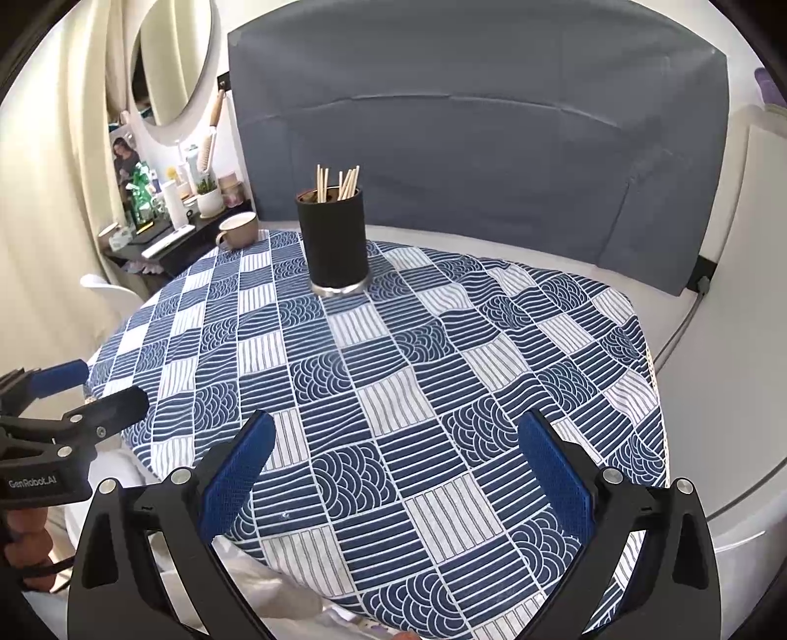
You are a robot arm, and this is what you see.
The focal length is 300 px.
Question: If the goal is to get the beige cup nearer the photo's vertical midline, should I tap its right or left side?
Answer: Left

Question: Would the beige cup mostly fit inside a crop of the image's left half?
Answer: Yes

